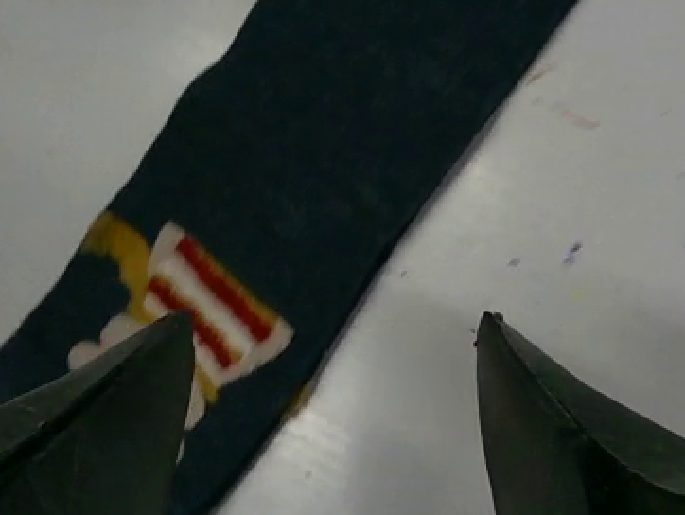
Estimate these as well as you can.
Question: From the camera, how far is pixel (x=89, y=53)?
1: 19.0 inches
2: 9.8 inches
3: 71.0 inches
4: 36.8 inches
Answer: 2

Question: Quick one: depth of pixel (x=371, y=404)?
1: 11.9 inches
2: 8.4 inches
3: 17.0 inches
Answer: 2

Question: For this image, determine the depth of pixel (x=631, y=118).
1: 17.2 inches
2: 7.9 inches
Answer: 2

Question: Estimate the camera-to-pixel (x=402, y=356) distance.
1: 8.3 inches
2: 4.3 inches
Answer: 1

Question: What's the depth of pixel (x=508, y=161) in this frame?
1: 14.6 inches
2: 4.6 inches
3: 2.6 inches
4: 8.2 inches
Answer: 4

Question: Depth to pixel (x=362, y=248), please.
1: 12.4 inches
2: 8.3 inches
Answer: 2

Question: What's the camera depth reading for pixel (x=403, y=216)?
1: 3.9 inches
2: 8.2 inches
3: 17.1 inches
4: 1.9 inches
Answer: 2

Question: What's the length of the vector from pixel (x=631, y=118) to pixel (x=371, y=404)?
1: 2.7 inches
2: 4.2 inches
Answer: 2

